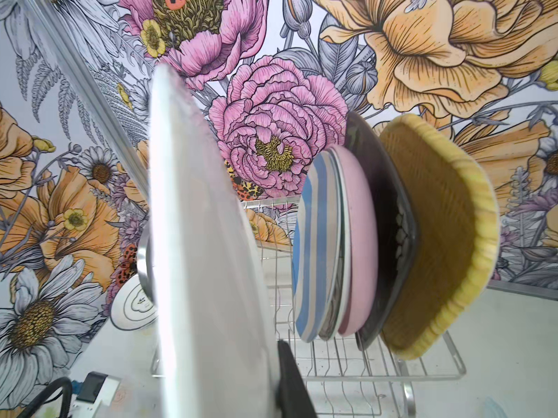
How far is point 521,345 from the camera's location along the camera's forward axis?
49.6 cm

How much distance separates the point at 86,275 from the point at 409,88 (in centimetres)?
86.5

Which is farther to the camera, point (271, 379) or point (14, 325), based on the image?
point (14, 325)

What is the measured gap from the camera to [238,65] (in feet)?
1.567

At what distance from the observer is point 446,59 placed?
38.5cm

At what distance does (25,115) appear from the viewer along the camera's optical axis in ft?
1.587

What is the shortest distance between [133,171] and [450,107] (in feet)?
2.656

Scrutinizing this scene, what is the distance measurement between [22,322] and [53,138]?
408 millimetres

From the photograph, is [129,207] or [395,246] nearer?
[395,246]

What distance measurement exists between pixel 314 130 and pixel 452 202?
0.374 metres

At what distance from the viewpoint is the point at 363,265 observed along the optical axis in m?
0.185

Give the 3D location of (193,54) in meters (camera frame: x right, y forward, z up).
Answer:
(-0.181, 0.489, 0.300)

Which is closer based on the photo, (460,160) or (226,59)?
(460,160)

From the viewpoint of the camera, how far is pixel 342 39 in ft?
1.331

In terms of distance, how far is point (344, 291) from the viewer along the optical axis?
0.615 feet

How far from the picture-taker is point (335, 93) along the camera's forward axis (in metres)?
0.457

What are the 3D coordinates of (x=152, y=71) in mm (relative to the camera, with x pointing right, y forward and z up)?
(-296, 539, 299)

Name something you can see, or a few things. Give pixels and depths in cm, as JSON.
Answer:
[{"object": "racked plates", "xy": [358, 246], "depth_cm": 18.2}]
